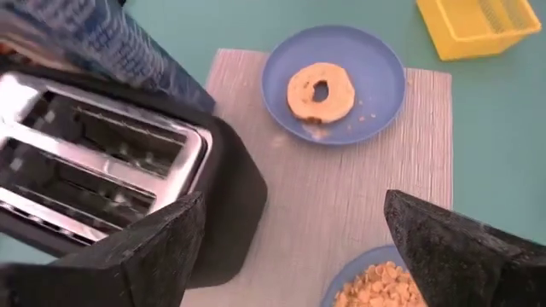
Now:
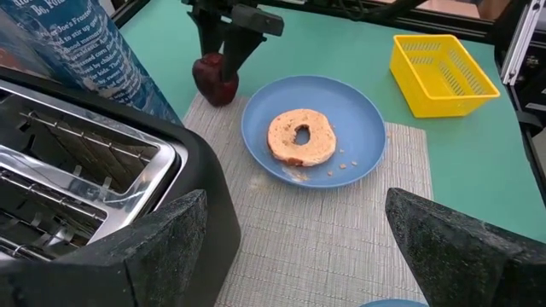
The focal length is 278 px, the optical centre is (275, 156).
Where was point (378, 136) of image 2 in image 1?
[398, 87]
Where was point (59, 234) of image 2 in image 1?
[120, 200]
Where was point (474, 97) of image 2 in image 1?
[510, 33]
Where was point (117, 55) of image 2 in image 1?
[139, 48]
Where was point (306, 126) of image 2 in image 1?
[325, 81]
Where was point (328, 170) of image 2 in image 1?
[347, 124]
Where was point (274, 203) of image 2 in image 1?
[296, 159]
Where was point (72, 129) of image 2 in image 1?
[115, 118]
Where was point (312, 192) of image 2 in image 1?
[332, 147]
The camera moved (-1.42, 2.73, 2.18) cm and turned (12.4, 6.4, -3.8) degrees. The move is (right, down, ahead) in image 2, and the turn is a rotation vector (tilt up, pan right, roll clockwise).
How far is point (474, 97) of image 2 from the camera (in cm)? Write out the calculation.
In image 1: (510, 33)
Lens distortion: small
Corrected for the turn = (510, 33) rotated by (-12.4, -6.4, 3.8) degrees = (454, 119)
Shift in y = 119 - 97 = 22 px
Pixels from centre = 119 - 156 = -37 px
Depth = (focal length · move down - pixels from centre · move ahead) / shift = (278 · 2.73 - (-37) · 2.18) / 22 = (758.94 - (-80.66)) / 22 = 839.6 / 22 = 38.2 cm
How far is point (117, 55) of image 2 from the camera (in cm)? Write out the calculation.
In image 1: (139, 48)
Lens distortion: small
Corrected for the turn = (139, 48) rotated by (-12.4, -6.4, 3.8) degrees = (114, 99)
Shift in y = 99 - 55 = 44 px
Pixels from centre = 99 - 156 = -57 px
Depth = (focal length · move down - pixels from centre · move ahead) / shift = (278 · 2.73 - (-57) · 2.18) / 44 = (758.94 - (-124.26)) / 44 = 883.2 / 44 = 20.1 cm
